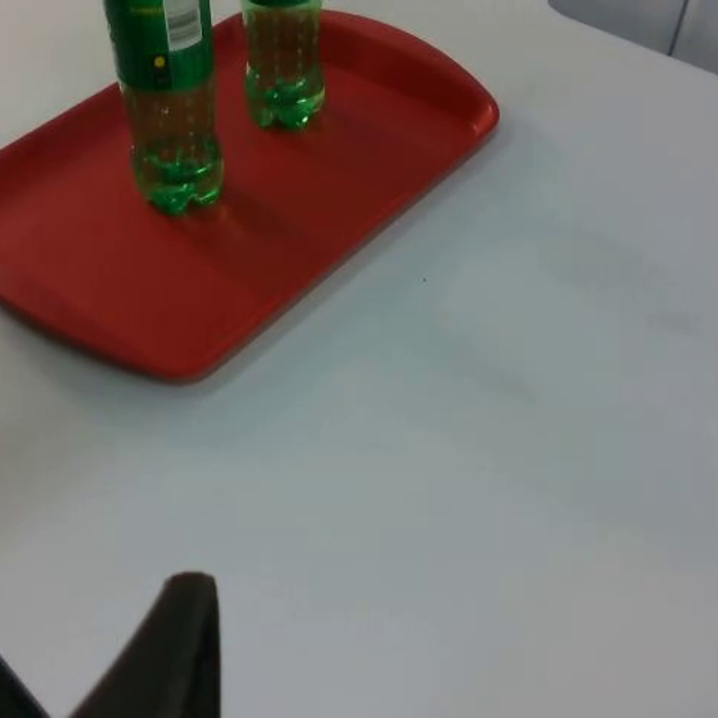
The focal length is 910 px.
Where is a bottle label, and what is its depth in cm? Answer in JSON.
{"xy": [162, 38], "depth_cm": 52.2}
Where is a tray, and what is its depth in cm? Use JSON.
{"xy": [48, 223], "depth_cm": 62.1}
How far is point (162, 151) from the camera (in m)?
0.588
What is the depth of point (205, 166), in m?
0.605
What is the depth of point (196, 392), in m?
0.516
